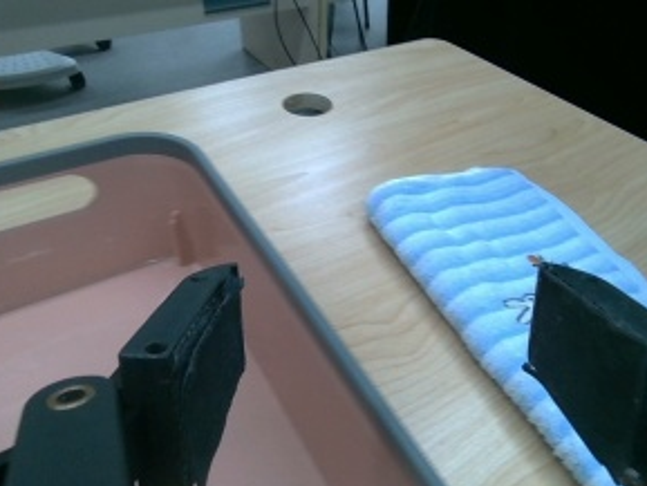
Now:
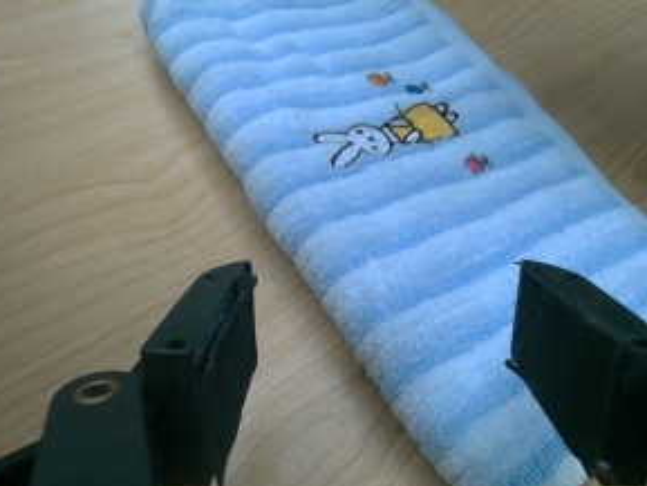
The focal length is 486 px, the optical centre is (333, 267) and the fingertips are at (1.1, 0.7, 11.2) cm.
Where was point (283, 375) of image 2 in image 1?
[497, 463]
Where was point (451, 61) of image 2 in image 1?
[581, 247]
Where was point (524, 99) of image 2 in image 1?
[638, 278]
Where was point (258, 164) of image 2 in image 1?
[474, 321]
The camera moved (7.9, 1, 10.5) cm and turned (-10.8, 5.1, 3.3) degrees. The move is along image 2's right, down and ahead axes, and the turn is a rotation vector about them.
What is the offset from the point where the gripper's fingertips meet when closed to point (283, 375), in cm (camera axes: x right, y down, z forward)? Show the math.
In image 1: (497, 463)
Lens distortion: small
Without the rotation = (497, 463) rotated by (10.8, -5.1, -3.3) degrees = (450, 352)
Parallax in x = 450 - 283 = 167 px
Pixels from centre = 450 - 333 = 117 px
Depth = (focal length * move right - pixels from centre * move ahead) / parallax = (486 * 7.9 - 117 * 10.5) / 167 = (3839.4 - 1228.5) / 167 = 2610.9 / 167 = 15.6 cm
Right of the camera = (x - centre x) * depth / focal length = (283 - 333) * 15.6 / 486 = -1.6 cm
Down from the camera = (y - centre y) * depth / focal length = (375 - 267) * 15.6 / 486 = 3.5 cm
From the fingertips = (right, down, depth) - fingertips = (-1.6, 3.5, 15.6) - (1.1, 0.7, 11.2) = (-2.7, 2.8, 4.4) cm
Between the fingers? no
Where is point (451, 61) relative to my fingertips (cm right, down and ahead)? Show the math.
In image 1: (581, 247)
Lens distortion: small
Without the rotation = (581, 247) rotated by (10.8, -5.1, -3.3) degrees = (531, 143)
Parallax in y = 143 - 61 = 82 px
Pixels from centre = 143 - 267 = -124 px
Depth = (focal length * move down - pixels from centre * move ahead) / parallax = (486 * 1 - (-124) * 10.5) / 82 = (486 - (-1302)) / 82 = 1788 / 82 = 21.8 cm
Right of the camera = (x - centre x) * depth / focal length = (451 - 333) * 21.8 / 486 = 5.3 cm
Down from the camera = (y - centre y) * depth / focal length = (61 - 267) * 21.8 / 486 = -9.2 cm
From the fingertips = (right, down, depth) - fingertips = (5.3, -9.2, 21.8) - (1.1, 0.7, 11.2) = (4.2, -9.9, 10.6) cm
Between the fingers? no
